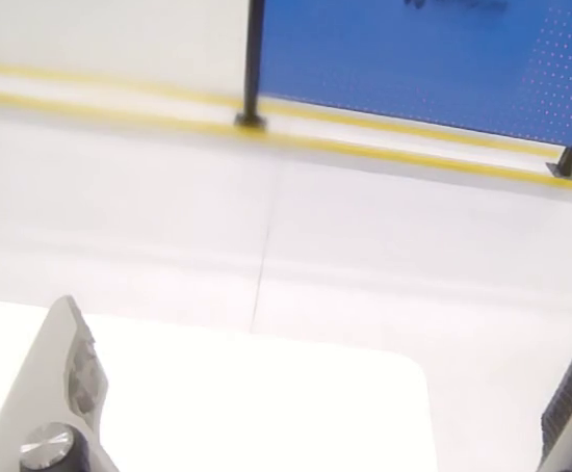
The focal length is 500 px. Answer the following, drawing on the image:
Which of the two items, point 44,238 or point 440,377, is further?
point 44,238

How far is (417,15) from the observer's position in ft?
6.205

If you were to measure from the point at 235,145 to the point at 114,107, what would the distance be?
536 millimetres

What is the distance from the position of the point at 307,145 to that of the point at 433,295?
0.869 meters

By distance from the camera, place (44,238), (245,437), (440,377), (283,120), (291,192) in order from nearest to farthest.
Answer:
(245,437) → (440,377) → (44,238) → (291,192) → (283,120)

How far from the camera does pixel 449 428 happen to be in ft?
3.686

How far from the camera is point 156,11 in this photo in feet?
6.582

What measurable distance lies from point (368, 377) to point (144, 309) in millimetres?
997

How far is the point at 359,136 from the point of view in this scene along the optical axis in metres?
2.134

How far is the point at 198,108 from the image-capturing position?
2185 millimetres

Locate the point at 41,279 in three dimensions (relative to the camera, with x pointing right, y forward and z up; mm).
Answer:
(-653, 1407, -116)

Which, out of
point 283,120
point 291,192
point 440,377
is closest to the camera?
point 440,377

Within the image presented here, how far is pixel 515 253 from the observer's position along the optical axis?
1658 millimetres

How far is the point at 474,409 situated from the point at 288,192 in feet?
3.172

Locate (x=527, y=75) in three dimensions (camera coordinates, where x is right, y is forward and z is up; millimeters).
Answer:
(983, 1970, 666)

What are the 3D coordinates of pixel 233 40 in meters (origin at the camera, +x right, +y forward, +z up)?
(-0.206, 2.041, 0.769)

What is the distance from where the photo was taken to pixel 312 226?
166.2 cm

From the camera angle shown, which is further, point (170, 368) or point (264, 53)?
point (264, 53)

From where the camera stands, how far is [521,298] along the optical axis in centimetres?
148.7

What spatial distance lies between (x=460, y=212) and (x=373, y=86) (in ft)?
2.159

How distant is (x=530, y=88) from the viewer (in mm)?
1998

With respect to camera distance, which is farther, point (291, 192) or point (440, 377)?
point (291, 192)

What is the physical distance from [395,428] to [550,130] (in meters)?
2.087
